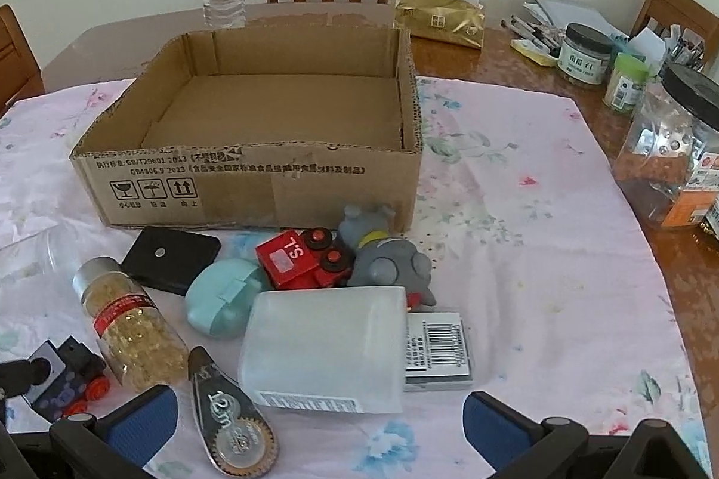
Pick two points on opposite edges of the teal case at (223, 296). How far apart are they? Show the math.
Physical size: about 5.7 cm
Endpoints: (203, 333), (246, 258)
Size in the image = sqrt((246 - 203)^2 + (333 - 258)^2) = 86 px
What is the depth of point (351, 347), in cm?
21.8
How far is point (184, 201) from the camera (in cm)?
31.1
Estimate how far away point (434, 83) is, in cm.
46.9
